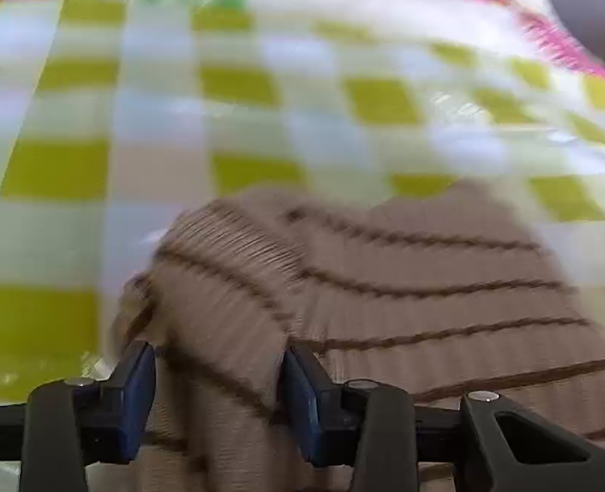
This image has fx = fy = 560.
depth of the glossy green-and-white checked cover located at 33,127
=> Roughly 0.286 meters
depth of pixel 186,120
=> Roughly 0.328 meters
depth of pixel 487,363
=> Roughly 0.179 meters
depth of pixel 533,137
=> Roughly 0.417 meters
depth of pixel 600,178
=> Roughly 0.396 meters
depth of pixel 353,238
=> Roughly 0.214 meters
